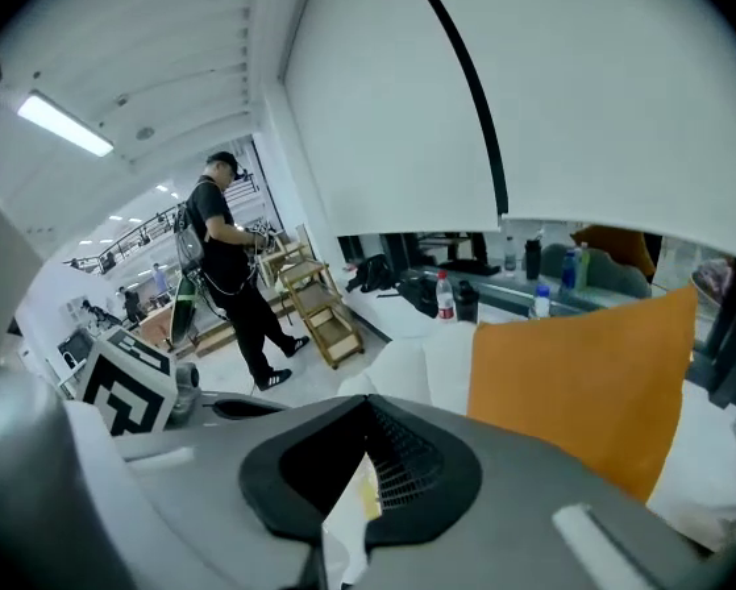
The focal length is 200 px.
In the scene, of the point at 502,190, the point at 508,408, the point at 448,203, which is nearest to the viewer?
the point at 508,408

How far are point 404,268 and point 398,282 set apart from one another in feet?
0.441

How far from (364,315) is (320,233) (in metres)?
1.034

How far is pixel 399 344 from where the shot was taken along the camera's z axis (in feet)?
2.239

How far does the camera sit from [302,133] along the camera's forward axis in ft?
5.326

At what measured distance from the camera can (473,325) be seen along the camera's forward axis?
0.513m

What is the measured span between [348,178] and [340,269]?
42.76 inches

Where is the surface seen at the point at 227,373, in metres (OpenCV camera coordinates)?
(-1.472, 0.800, 1.739)

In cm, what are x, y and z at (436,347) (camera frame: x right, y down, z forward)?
(21.1, 15.9, 58.3)

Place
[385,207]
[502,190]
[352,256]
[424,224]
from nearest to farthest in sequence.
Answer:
1. [502,190]
2. [424,224]
3. [385,207]
4. [352,256]

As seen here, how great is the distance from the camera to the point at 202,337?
2393mm

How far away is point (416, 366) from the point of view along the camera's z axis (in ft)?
2.048

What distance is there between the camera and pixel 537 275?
91.8 cm

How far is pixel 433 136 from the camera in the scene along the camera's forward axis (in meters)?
0.605

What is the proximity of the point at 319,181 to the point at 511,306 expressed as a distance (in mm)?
1886

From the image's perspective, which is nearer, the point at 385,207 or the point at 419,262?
the point at 385,207

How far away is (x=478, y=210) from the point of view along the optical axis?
23.80 inches

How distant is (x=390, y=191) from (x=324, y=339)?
1.256 m

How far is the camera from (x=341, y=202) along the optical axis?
155.4 cm

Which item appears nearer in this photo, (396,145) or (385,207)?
(396,145)

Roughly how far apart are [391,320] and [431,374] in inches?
24.38

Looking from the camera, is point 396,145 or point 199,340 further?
point 199,340

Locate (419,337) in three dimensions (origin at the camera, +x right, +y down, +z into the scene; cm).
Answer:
(17.8, 14.8, 66.8)
